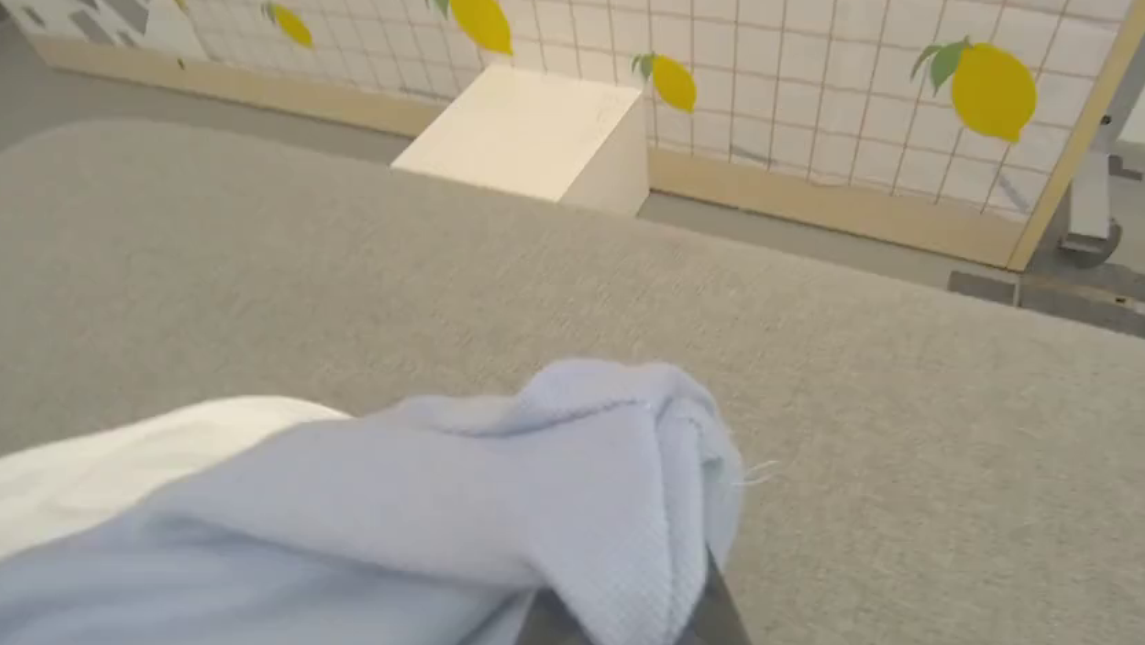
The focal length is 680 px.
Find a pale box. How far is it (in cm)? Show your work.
Pixel: (531, 140)
Edge pixels: (440, 114), (648, 152)
Span in the image = √((648 - 440)² + (152 - 114)²) = 211 px
Real span ≈ 26.0 cm
Depth = focal length · real span / span in the image = 680 · 26.0 / 211 = 83.8 cm
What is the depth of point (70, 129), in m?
0.479
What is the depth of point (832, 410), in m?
0.267
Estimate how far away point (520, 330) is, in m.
0.302
